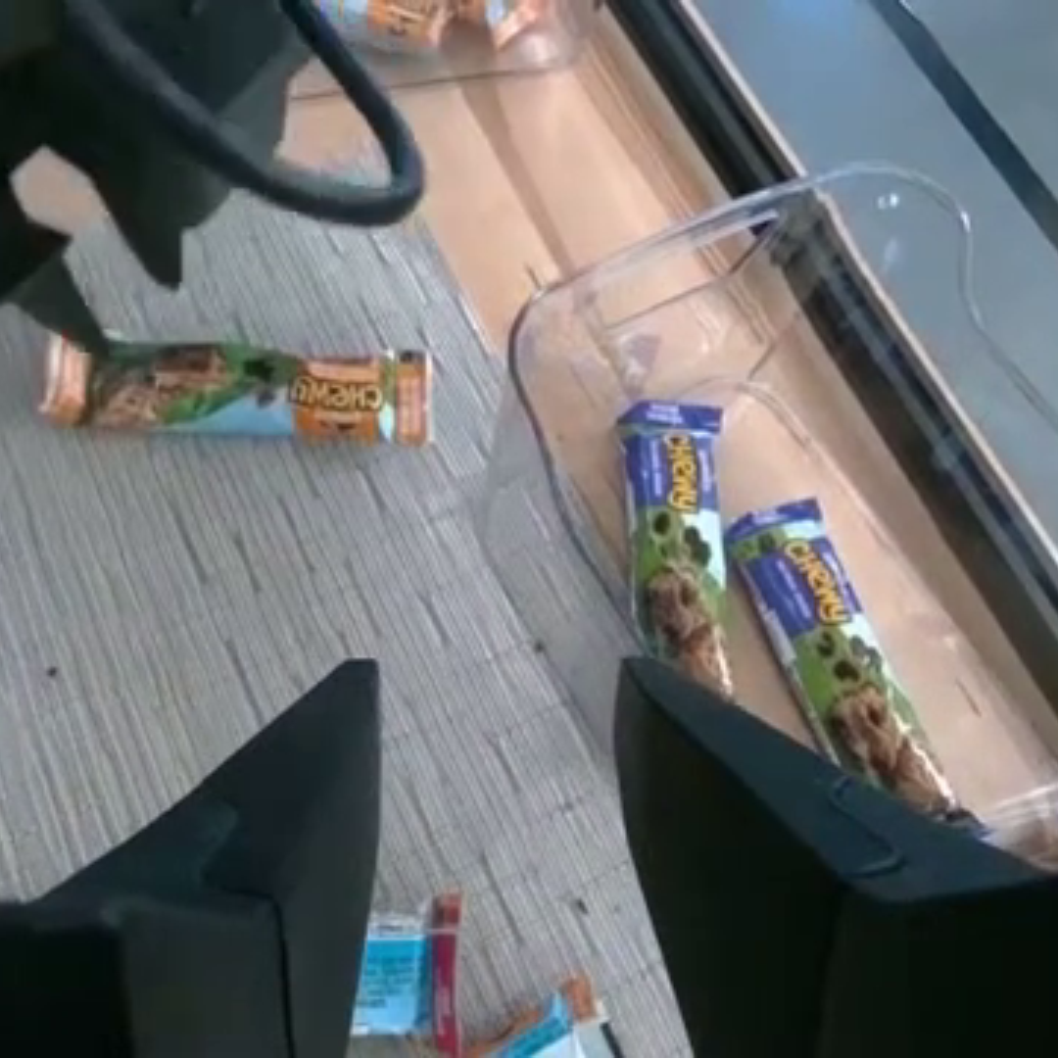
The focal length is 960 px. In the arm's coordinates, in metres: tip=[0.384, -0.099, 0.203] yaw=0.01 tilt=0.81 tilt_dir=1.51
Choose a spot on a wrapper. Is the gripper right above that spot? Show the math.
Wrapper: at (204, 386)
Where the gripper would land: (382, 884)
Error right in the picture ≈ -0.068 m
Error up in the picture ≈ 0.165 m
Picture right, in the arm's axes = (cos(yaw), sin(yaw)) = (cos(0.01), sin(0.01)) = (1.000, 0.010)
Picture up, in the arm's axes = (-sin(yaw), cos(yaw)) = (-0.010, 1.000)
Move = error right × picture right + error up × picture up = -0.068 × (1.000, 0.010) + 0.165 × (-0.010, 1.000) = (-0.070, 0.164) m
Target = tip + move = (0.384, -0.099) + (-0.070, 0.164) = (0.314, 0.065) m
Length of the move = √((-0.070)² + 0.164²) = 0.178 m
Lined up (within 0.02 m)? 0.178 ≥ 0.02, so no
